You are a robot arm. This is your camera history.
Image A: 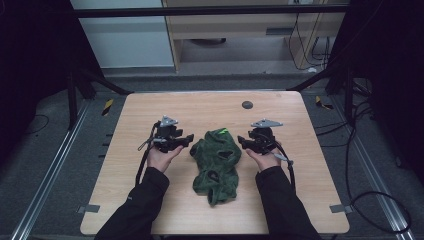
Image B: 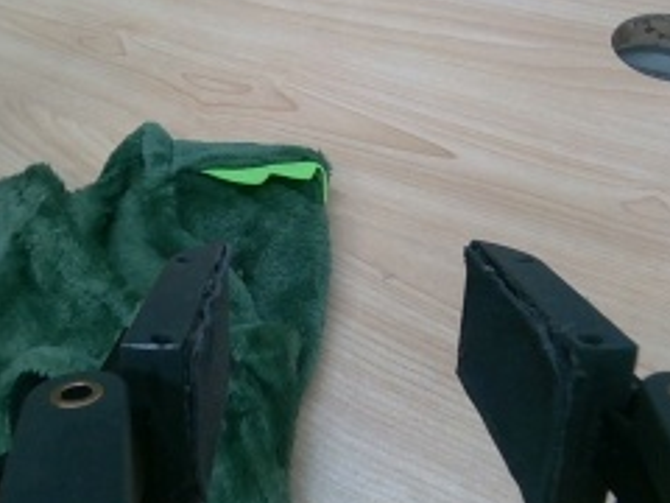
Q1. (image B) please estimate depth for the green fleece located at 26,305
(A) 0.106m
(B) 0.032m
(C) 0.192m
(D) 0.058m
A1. C

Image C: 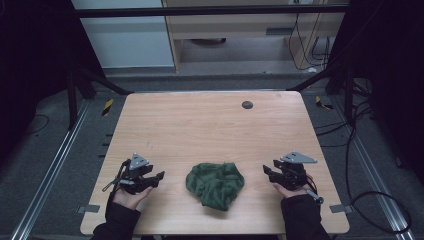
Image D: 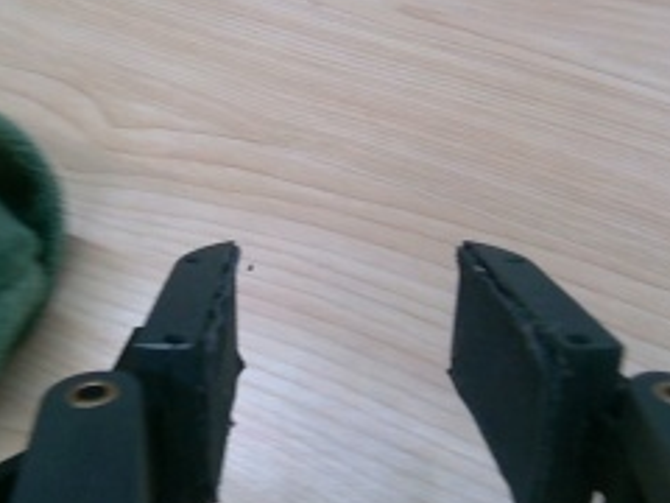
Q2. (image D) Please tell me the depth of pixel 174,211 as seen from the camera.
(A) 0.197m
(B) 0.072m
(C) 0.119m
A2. A

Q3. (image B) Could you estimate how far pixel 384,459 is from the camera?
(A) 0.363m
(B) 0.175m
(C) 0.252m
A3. B

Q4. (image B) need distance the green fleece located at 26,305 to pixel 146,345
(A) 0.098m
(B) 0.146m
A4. B

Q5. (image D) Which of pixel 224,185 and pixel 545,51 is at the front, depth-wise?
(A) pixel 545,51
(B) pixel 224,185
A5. B

